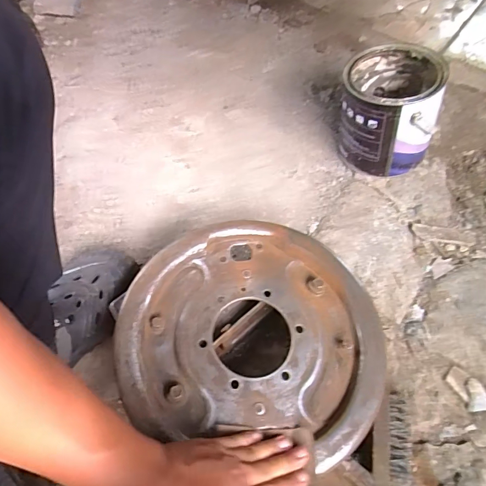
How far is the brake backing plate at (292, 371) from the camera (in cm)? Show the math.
Endpoints: (114, 347), (385, 347)
Real size ≈ 31.3 cm
Size in pixels = 385 - 114 = 271 px
Focal length ≈ 400 px
Distance from the camera = focal length · real size / size in pixels = 400 · 31.3 / 271 = 46.2 cm
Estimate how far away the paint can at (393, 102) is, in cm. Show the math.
Endpoints: (390, 43), (390, 176)
Real size ≈ 21.6 cm
Size in pixels = 176 - 43 = 133 px
Distance from the camera = focal length · real size / size in pixels = 400 · 21.6 / 133 = 65.0 cm
